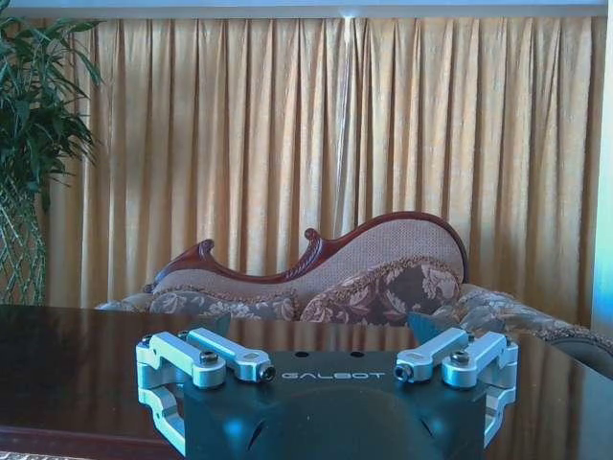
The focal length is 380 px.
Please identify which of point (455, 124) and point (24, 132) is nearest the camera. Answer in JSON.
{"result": "point (24, 132)"}
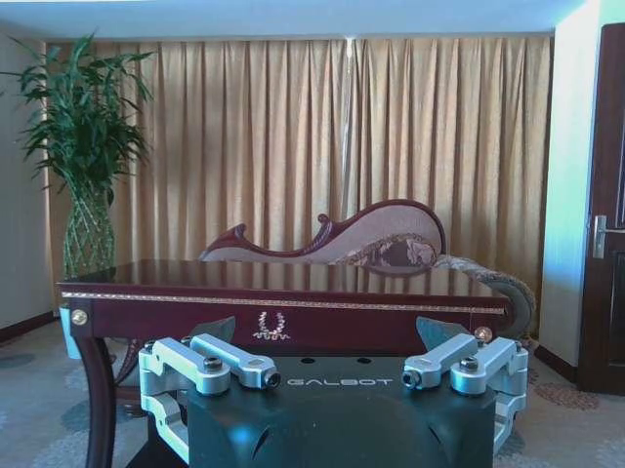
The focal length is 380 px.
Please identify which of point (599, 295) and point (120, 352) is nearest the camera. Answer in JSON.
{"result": "point (599, 295)"}
